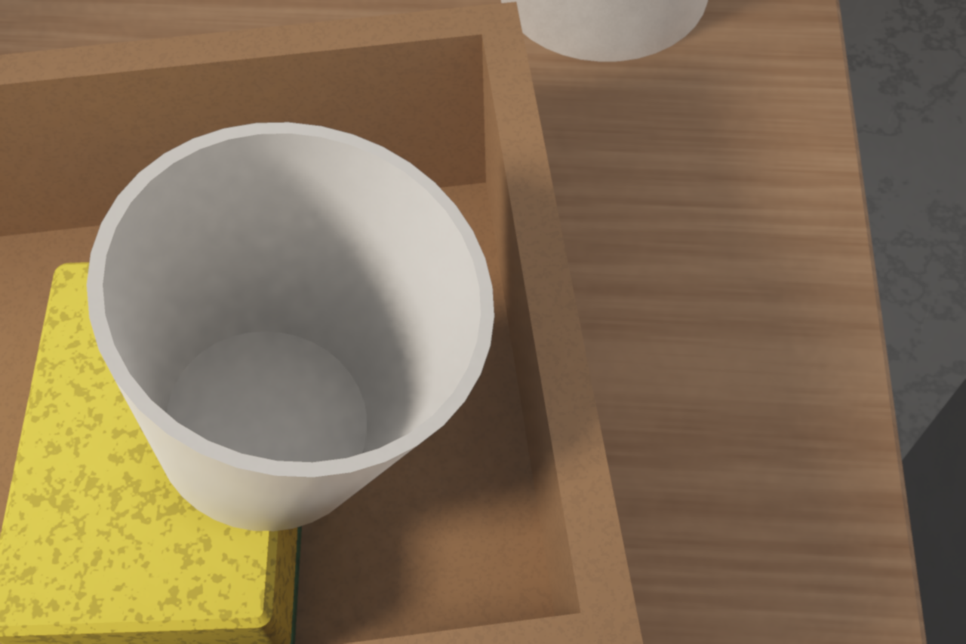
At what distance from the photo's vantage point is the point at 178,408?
29.2 centimetres

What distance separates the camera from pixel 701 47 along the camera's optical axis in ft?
1.396

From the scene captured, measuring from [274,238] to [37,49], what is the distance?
0.706 feet

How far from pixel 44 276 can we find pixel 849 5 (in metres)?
1.519

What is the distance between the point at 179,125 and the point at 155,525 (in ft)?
0.425

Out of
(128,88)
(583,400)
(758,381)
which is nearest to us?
(583,400)

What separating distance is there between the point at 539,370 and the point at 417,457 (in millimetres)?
80

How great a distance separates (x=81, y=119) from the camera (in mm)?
338

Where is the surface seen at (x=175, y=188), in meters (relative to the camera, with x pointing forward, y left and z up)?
(0.245, 0.069, 0.030)

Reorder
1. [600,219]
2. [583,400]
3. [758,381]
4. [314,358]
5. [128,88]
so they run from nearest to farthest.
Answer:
[583,400] → [314,358] → [128,88] → [758,381] → [600,219]

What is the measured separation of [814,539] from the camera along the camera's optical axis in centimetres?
32.4

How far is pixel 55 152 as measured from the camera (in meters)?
0.349

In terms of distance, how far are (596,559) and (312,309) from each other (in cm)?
10.7

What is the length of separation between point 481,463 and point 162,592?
10.2 centimetres

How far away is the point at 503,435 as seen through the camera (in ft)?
1.115

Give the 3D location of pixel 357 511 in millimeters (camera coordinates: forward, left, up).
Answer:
(328, 38, -57)

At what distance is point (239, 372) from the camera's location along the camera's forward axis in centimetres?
30.1

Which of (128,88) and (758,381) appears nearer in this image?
(128,88)

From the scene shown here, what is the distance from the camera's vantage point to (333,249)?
0.280 m

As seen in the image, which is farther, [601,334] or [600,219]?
[600,219]

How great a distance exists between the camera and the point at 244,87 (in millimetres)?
335

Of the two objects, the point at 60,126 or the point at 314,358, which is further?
the point at 60,126

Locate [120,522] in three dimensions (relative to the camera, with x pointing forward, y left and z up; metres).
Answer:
(0.289, 0.096, -0.053)
